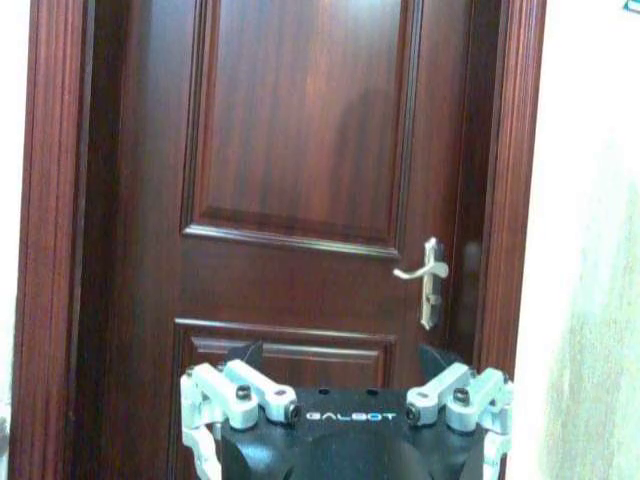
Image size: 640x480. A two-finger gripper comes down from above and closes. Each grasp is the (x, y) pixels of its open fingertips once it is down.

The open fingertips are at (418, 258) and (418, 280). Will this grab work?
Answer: Yes

